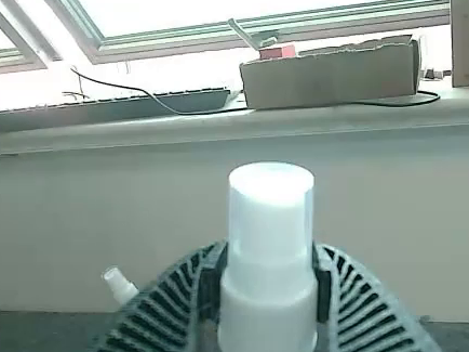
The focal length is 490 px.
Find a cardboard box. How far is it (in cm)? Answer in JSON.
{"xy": [372, 69], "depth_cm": 46.3}
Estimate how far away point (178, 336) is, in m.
0.09
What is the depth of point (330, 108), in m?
0.48
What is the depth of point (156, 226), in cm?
62.4
